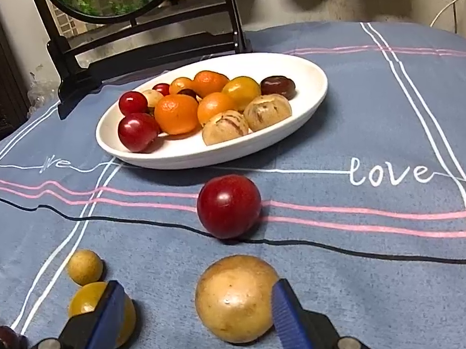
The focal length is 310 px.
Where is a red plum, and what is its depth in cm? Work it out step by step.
Location: (228, 205)
Edge pixels: (196, 213), (261, 202)
Apparent size = sqrt((261 - 196)**2 + (213 - 202)**2) = 66 px
Actual size ~ 4.1 cm
Depth = focal length * actual size / apparent size = 310 * 4.1 / 66 = 19.3 cm
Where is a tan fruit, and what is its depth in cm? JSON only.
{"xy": [234, 298], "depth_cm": 13.8}
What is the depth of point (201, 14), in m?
0.418
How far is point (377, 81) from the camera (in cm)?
28.7
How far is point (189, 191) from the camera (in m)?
0.249
